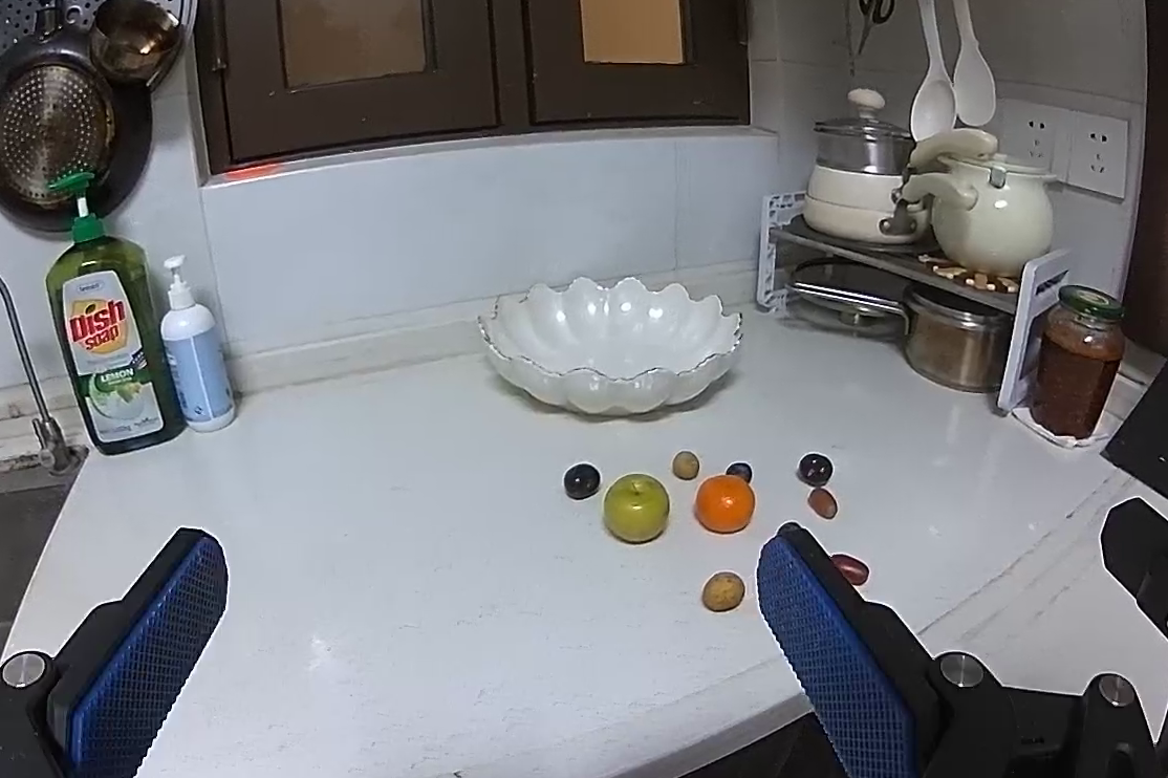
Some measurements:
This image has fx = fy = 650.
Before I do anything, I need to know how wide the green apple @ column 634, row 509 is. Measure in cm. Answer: 4.9 cm, roughly.
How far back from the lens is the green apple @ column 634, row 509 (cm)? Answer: About 43.9 cm.
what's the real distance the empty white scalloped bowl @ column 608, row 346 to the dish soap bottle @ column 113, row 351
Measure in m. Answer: About 0.563 m apart.
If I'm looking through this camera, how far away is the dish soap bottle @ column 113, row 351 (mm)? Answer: Somewhere near 578 mm.
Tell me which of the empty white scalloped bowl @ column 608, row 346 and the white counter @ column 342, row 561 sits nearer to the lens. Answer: That's the white counter.
